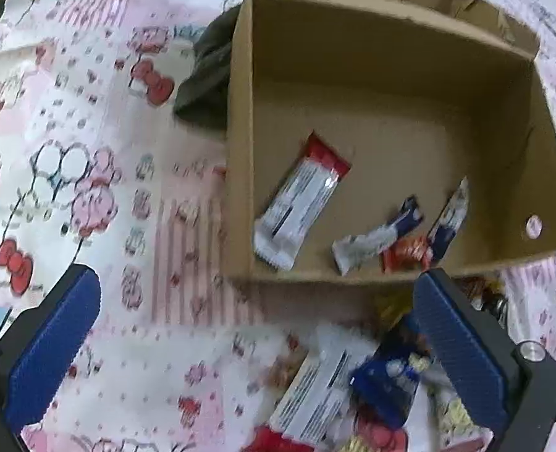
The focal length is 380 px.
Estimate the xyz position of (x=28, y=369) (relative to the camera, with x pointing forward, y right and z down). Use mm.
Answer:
(64, -51, 33)

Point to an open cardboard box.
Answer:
[241,110]

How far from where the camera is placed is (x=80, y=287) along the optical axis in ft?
0.308

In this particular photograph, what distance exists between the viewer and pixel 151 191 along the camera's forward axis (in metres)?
0.285

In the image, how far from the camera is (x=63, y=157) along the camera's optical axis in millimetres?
276

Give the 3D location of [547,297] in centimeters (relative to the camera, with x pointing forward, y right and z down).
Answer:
(31.8, 27.6, 8.6)

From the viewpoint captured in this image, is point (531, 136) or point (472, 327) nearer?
point (472, 327)

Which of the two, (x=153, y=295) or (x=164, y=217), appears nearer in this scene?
(x=153, y=295)

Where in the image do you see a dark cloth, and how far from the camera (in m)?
(206, 73), 0.306 m

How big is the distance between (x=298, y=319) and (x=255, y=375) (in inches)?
2.05

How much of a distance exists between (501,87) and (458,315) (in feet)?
1.100

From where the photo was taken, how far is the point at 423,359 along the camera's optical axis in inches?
9.00

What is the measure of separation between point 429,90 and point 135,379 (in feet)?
1.164

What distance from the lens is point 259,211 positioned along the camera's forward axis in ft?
0.948

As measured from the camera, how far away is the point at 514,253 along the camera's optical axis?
321 mm

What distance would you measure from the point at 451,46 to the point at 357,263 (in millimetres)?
195

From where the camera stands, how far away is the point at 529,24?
0.602 meters

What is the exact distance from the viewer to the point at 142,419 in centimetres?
21.6

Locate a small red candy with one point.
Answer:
(405, 253)

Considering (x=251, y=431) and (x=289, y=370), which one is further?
(x=289, y=370)
